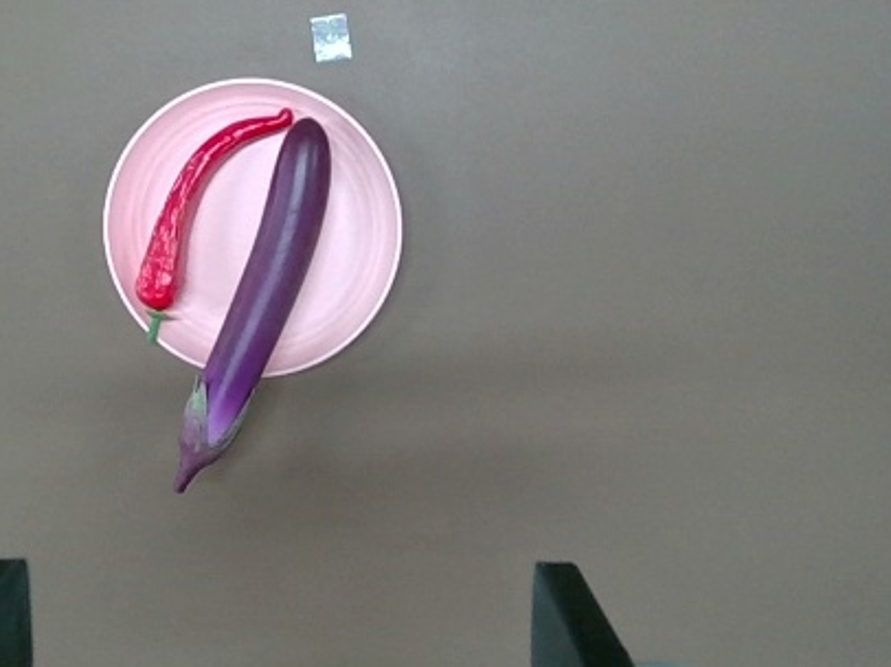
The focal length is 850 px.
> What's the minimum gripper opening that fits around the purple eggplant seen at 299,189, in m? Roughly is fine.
Looks like 0.04m.
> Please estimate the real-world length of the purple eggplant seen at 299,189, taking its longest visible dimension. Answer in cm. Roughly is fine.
Roughly 23cm.
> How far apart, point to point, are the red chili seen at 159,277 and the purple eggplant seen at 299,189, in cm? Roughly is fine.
I get 11cm.
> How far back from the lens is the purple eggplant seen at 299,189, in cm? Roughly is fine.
It's 55cm away.
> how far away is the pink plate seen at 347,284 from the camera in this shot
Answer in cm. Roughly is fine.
Close to 58cm.
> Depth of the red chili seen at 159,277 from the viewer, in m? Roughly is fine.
Looks like 0.56m.
